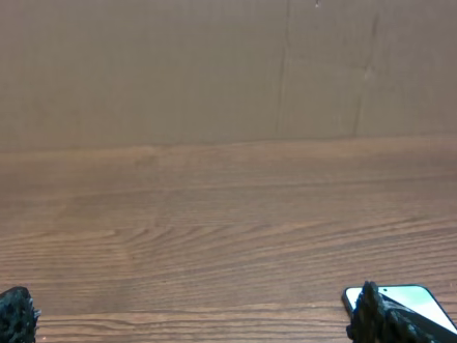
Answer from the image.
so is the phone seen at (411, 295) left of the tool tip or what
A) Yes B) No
B)

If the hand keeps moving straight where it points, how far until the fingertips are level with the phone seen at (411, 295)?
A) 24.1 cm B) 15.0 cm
B)

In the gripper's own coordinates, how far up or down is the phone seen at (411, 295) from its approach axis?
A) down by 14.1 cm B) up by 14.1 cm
A)

